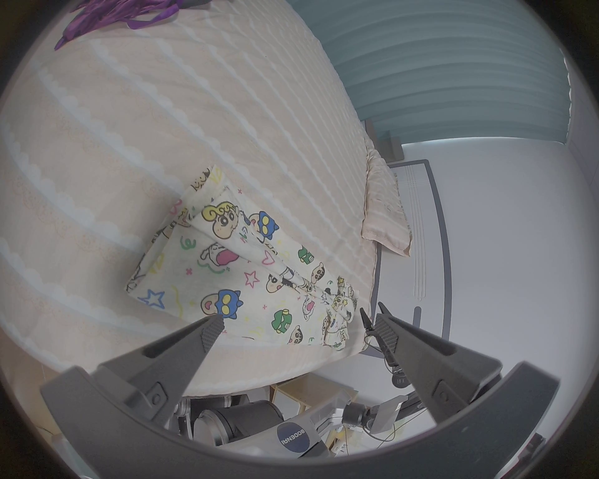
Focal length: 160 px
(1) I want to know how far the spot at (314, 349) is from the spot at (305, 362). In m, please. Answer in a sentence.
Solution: The distance from the spot at (314, 349) to the spot at (305, 362) is 0.045 meters.
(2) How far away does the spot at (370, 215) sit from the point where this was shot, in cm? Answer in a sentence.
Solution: Seen from the camera, the spot at (370, 215) lies at a depth of 73.9 centimeters.
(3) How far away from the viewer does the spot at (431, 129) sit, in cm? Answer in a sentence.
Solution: Seen from the camera, the spot at (431, 129) lies at a depth of 105.0 centimeters.
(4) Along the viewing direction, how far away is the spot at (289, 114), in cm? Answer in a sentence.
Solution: The spot at (289, 114) sits 31.3 centimeters from the camera.
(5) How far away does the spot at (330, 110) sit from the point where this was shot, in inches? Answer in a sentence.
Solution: The z-distance from the camera to the spot at (330, 110) is 20.6 inches.
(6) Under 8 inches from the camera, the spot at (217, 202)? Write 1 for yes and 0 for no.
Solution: 1
